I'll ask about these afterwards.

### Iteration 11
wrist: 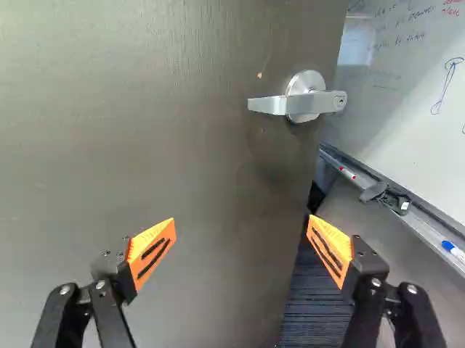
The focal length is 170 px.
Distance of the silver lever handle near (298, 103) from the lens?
0.225 m
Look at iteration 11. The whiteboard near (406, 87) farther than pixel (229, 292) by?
0.121 m
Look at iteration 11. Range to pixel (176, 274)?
0.340 m

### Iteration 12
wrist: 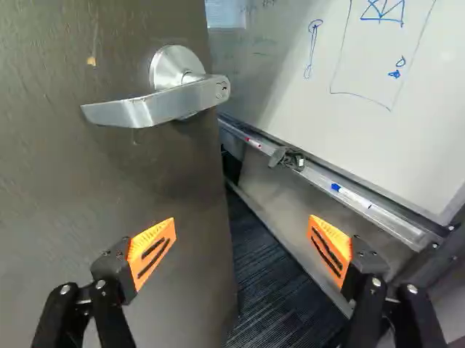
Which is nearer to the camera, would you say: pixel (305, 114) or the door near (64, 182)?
The door near (64, 182)
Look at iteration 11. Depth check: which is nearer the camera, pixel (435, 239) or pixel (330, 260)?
Pixel (330, 260)
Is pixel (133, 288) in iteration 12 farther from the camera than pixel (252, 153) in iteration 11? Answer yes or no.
No
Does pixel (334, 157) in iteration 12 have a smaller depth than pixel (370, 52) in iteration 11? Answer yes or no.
Yes
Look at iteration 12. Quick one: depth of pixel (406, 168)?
0.405 m
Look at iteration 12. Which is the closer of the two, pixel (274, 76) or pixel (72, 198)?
Pixel (72, 198)
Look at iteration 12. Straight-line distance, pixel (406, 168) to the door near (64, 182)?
0.618 m
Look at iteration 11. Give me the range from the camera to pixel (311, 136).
0.353 m
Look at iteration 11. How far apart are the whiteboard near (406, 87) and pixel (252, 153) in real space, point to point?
0.667 m
